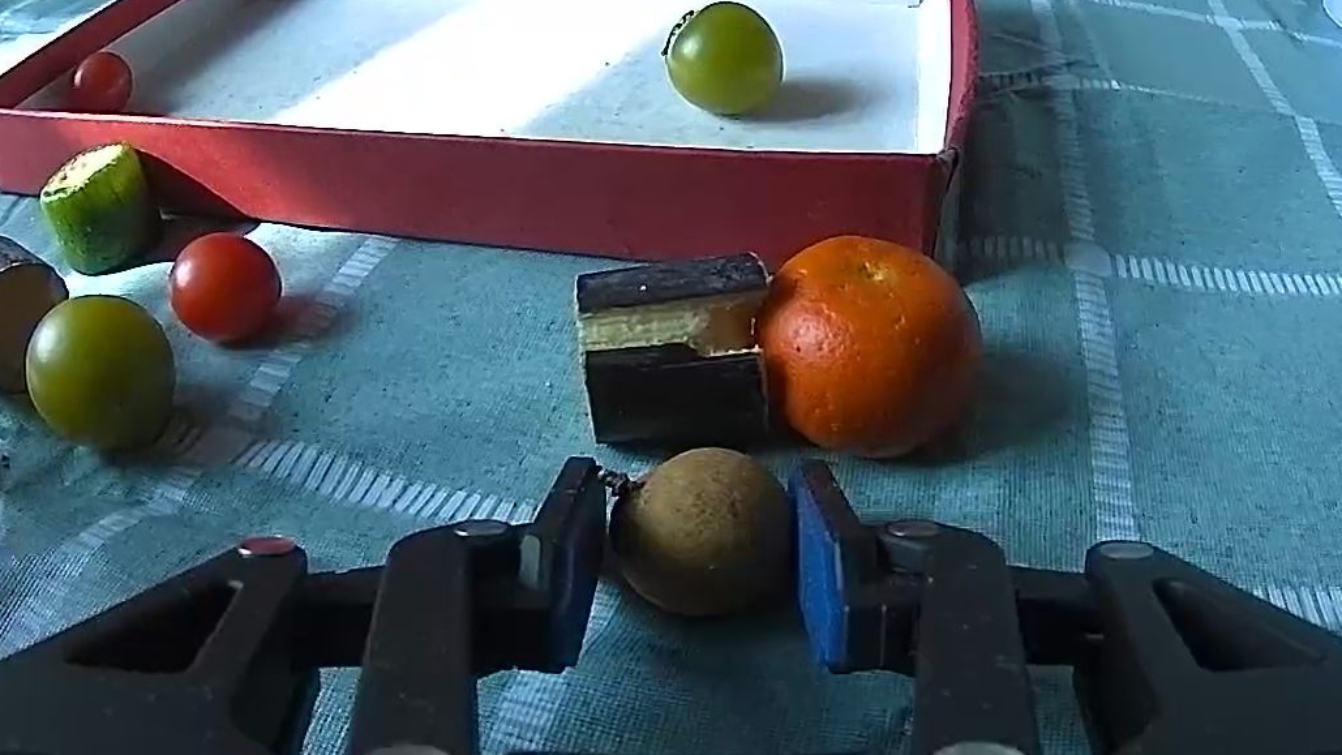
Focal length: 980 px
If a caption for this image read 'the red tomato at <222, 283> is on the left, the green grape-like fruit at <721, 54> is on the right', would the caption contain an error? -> no
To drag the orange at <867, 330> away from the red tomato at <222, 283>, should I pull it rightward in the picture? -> yes
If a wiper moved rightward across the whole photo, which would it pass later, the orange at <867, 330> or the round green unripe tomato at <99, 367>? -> the orange
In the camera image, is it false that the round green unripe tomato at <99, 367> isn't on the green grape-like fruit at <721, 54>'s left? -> yes
